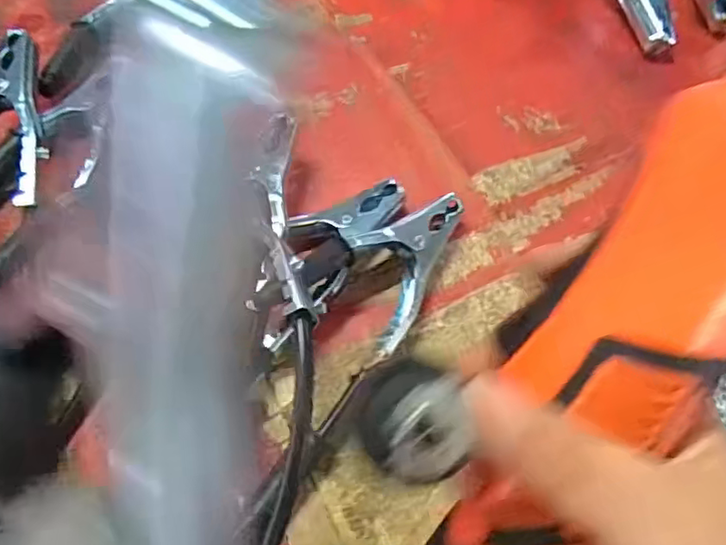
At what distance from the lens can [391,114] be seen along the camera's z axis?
1.476 ft

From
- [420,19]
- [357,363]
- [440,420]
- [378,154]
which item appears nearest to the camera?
[440,420]

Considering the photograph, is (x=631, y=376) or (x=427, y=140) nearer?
(x=631, y=376)

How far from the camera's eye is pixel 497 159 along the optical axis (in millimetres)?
431

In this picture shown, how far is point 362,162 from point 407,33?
130mm

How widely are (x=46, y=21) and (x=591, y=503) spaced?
535 mm

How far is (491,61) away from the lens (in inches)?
18.78

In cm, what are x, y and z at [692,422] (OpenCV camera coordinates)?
(8.3, 3.8, 15.2)

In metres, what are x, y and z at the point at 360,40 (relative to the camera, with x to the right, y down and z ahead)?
(-0.002, -0.183, 0.477)

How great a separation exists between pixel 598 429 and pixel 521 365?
0.025 m

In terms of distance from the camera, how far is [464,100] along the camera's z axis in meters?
0.458

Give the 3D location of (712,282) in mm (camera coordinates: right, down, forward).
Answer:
(84, 2, 144)

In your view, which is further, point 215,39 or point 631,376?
point 215,39

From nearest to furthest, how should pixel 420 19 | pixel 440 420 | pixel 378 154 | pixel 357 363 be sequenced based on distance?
1. pixel 440 420
2. pixel 357 363
3. pixel 378 154
4. pixel 420 19

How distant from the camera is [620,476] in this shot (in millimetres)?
141

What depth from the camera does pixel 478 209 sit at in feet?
1.353

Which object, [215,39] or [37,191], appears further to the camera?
[215,39]

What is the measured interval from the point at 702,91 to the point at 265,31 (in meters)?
0.390

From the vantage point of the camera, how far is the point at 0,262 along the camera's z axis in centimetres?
33.9

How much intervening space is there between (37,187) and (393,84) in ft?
0.847

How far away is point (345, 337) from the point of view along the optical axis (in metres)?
0.376

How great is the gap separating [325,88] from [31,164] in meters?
0.208

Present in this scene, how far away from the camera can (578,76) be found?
0.465m
